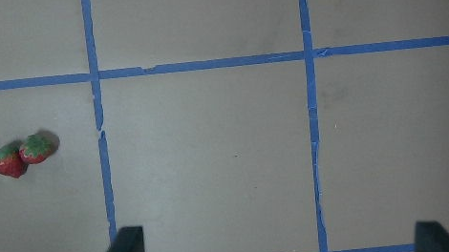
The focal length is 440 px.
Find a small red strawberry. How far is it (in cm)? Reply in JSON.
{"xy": [9, 164], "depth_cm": 48.7}
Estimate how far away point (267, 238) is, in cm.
51.8
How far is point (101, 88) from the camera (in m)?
0.504
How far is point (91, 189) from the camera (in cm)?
51.3
